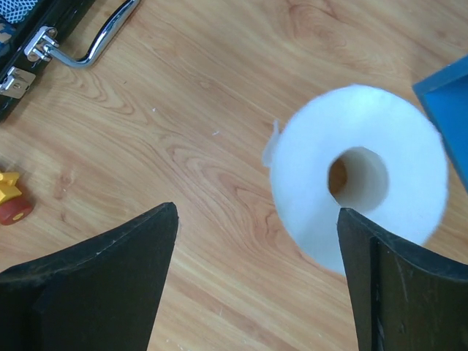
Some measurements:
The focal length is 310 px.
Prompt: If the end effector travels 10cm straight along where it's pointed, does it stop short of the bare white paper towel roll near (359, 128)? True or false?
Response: False.

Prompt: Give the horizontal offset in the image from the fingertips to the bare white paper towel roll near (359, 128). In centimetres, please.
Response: Right 6.0cm.

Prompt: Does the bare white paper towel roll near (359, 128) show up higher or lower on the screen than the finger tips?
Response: Higher.

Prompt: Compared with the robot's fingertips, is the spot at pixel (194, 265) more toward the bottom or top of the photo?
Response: Bottom.

